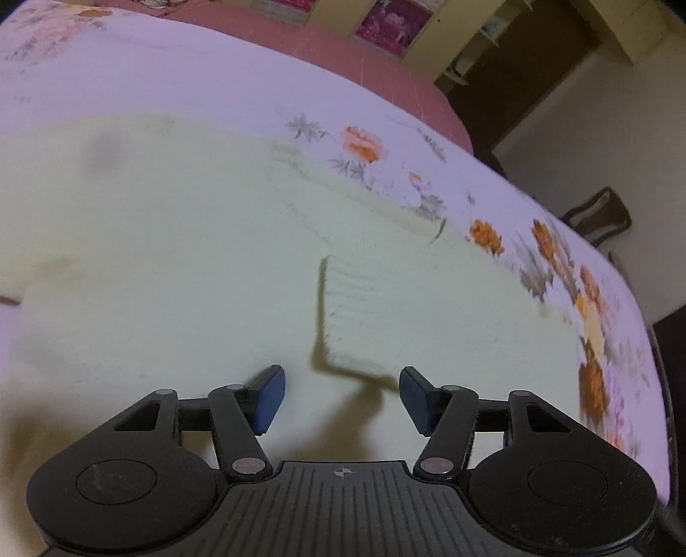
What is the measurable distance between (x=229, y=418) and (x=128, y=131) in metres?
0.202

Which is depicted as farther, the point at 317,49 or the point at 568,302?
the point at 317,49

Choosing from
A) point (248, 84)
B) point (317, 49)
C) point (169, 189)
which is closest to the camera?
point (169, 189)

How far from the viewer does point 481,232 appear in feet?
1.091

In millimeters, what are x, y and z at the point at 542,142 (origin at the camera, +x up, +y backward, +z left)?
(1543, -2498, -1992)

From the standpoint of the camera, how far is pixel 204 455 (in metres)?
0.110

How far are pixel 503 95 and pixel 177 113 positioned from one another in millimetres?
3337

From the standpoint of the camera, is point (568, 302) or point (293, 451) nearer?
point (293, 451)

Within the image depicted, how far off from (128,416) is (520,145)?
371.7cm

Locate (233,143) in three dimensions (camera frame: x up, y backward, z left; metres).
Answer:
(0.111, -0.205, 0.081)

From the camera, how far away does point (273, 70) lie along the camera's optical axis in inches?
11.41

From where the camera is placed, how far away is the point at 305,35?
1.159 meters

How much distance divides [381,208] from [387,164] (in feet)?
0.242

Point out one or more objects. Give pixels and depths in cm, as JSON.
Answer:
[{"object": "floral bedspread", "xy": [429, 142], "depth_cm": 38.0}, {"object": "pale cream knitted sweater", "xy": [172, 266], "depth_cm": 14.0}]

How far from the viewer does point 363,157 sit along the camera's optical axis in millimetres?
283

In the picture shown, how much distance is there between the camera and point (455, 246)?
28.0cm

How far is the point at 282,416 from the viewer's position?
0.460 feet

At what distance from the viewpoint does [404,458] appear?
0.520ft
